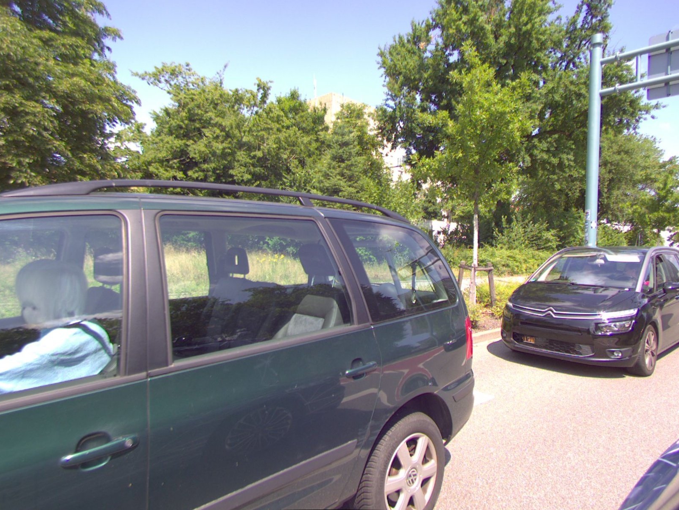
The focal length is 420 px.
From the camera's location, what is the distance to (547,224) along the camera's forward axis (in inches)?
939

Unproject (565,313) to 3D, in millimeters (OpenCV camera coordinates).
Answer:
(2818, 704, 5315)

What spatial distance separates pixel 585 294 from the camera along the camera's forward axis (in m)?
5.46

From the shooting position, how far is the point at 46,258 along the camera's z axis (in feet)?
4.98

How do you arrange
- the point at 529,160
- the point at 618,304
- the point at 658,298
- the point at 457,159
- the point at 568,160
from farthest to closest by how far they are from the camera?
the point at 529,160
the point at 568,160
the point at 457,159
the point at 658,298
the point at 618,304

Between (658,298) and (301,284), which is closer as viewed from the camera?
(301,284)

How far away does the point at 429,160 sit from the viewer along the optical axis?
28.2 feet

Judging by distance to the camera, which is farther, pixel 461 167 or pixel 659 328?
pixel 461 167

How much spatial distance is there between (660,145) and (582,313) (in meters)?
51.4

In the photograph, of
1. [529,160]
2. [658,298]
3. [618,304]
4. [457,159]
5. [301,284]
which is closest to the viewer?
[301,284]

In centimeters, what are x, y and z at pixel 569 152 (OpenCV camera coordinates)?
(1296, -556, 2395)

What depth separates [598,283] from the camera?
19.2 feet

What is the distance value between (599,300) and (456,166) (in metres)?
4.11

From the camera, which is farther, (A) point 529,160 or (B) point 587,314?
(A) point 529,160

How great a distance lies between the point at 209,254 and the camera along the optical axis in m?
1.68

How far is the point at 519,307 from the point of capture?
5.95m

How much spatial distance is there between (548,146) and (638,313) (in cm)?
2023

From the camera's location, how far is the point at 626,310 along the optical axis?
5.20 metres

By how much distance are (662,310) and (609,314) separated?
114cm

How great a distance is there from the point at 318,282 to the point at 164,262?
7.46ft

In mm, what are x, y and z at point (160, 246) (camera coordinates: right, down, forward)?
(-700, -33, 1629)

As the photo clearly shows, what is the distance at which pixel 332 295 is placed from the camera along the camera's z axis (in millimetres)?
3743

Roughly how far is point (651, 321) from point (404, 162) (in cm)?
522
